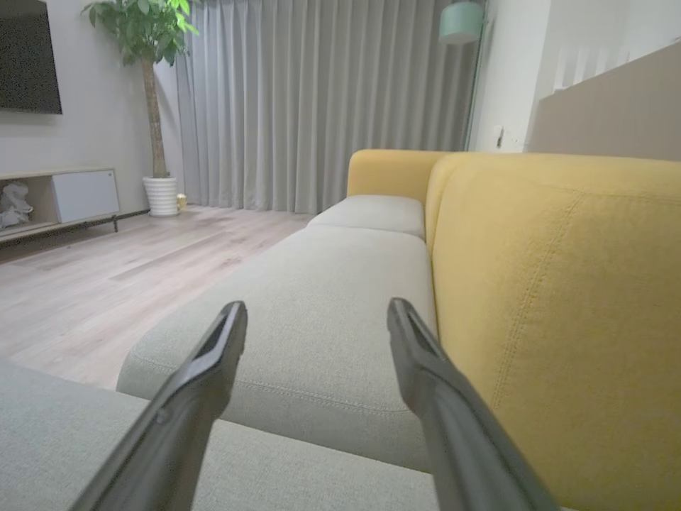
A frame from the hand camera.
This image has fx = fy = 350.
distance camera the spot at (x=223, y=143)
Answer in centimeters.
381.2 centimeters
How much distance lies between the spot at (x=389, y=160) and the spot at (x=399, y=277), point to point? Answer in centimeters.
192.9 centimeters
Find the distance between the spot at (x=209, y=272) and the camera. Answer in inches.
75.5 inches
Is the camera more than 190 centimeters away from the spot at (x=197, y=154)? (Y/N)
Y
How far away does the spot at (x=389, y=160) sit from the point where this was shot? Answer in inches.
106.4 inches
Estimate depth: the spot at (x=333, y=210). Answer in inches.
79.4 inches
